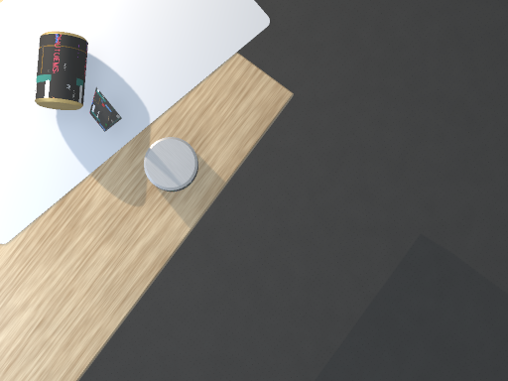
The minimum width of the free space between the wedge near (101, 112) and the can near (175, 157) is 70 millimeters.
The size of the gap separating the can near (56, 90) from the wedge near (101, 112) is 12 millimeters.
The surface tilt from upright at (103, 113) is 21°.
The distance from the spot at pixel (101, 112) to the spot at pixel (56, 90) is 76 millimeters.
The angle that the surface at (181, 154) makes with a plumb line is 90°.
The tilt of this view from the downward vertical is 5°.
